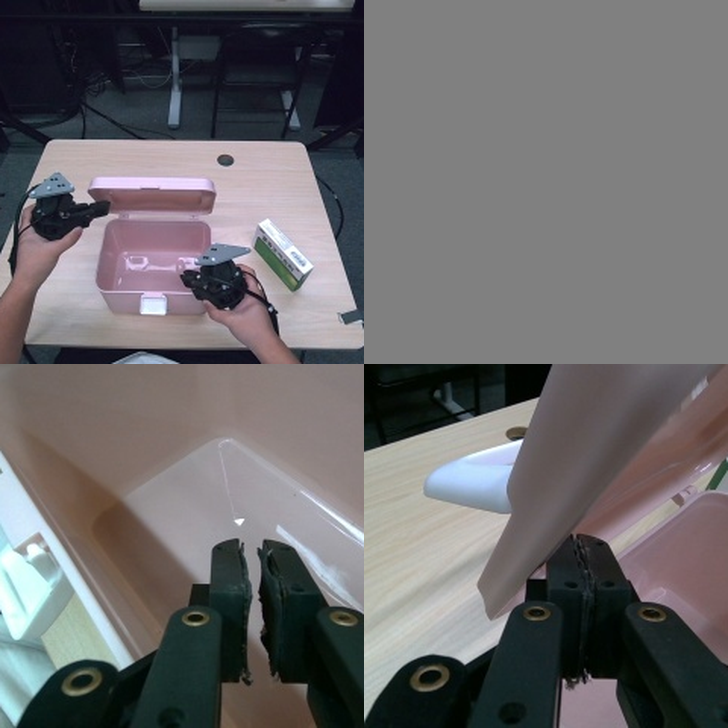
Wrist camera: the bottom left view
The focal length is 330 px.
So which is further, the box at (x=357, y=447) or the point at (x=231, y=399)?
the point at (x=231, y=399)
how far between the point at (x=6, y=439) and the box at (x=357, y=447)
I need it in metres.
around 0.19 metres
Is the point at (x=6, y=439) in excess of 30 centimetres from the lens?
no
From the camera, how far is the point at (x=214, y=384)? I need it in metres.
around 0.24 metres
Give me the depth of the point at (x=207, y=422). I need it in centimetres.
around 27 centimetres
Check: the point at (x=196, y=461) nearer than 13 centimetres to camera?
no
